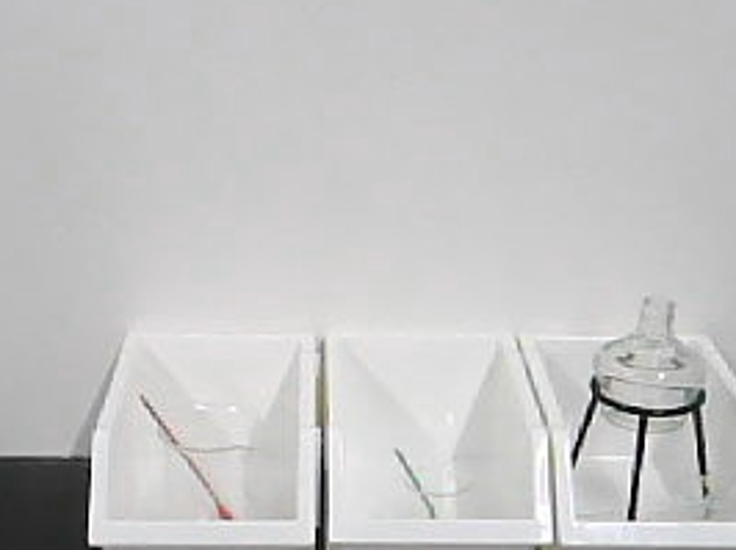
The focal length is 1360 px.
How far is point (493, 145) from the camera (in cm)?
104.3
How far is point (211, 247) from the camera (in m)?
1.079
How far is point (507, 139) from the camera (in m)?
1.041
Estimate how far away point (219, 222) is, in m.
1.071
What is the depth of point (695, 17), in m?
1.013
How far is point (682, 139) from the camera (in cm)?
104.4
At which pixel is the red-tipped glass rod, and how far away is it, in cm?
(219, 504), 106.3 cm
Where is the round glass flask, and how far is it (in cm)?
(651, 382), 96.7 cm
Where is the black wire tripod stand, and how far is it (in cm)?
(693, 407), 104.5 cm
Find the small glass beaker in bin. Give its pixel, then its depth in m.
(217, 429), 1.114 m
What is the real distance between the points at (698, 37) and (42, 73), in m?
0.493
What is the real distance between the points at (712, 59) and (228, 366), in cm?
44.2
